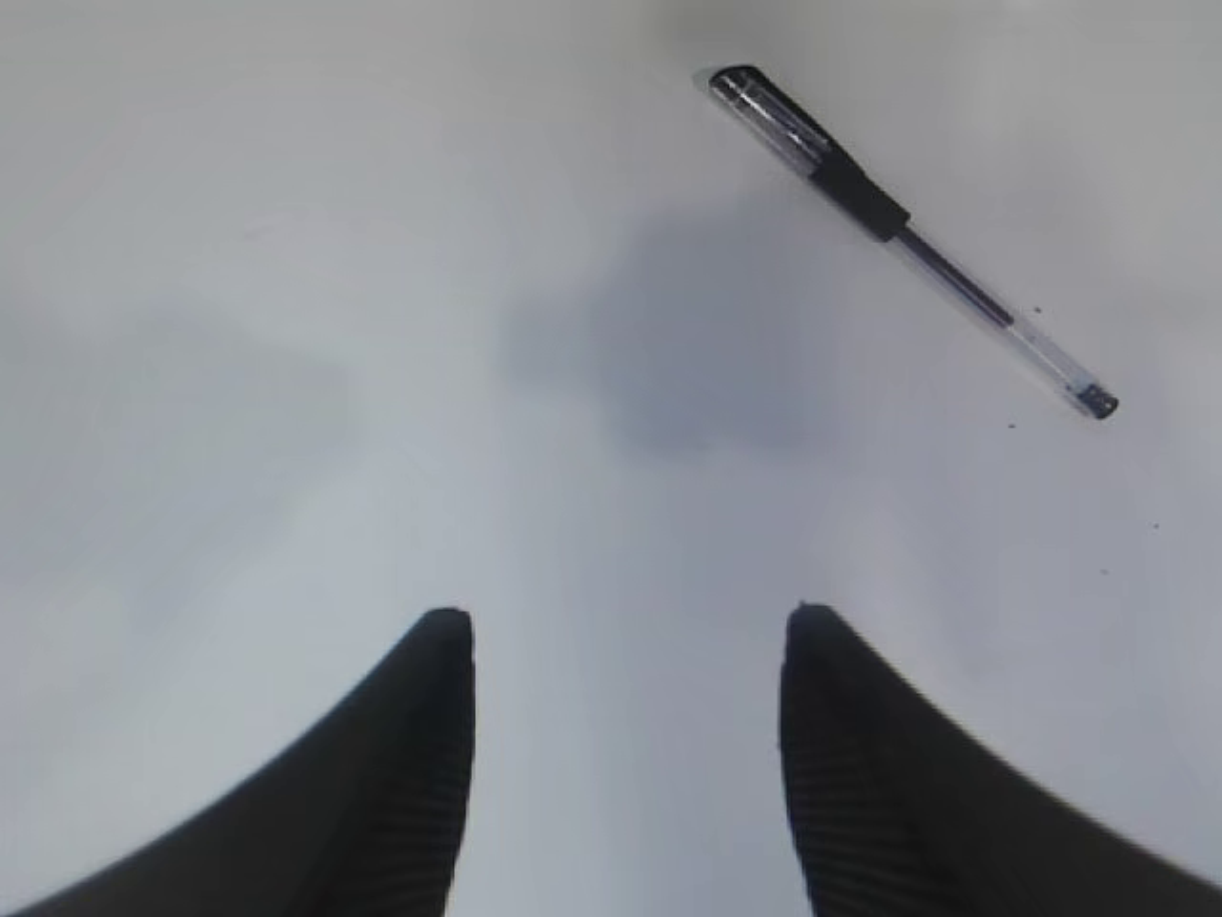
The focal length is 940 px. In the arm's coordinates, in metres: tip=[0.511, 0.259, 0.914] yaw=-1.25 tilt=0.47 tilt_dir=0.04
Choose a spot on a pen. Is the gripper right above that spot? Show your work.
Pen: at (739, 86)
Where the gripper would land: (550, 583)
Offset right in the picture ≈ 0.051 m
Offset up in the picture ≈ 0.140 m
Picture right, in the arm's axes = (cos(yaw), sin(yaw)) = (cos(-1.25), sin(-1.25)) = (0.315, -0.949)
Picture up, in the arm's axes = (-sin(yaw), cos(yaw)) = (0.949, 0.315)
Move = offset right × picture right + offset up × picture up = 0.051 × (0.315, -0.949) + 0.140 × (0.949, 0.315) = (0.149, -0.004) m
Target = tip + move = (0.511, 0.259) + (0.149, -0.004) = (0.660, 0.255) m
Distance to move = √(0.149² + (-0.004)²) = 0.149 m
Lined up (within 0.02 m)? 0.149 ≥ 0.02, so no
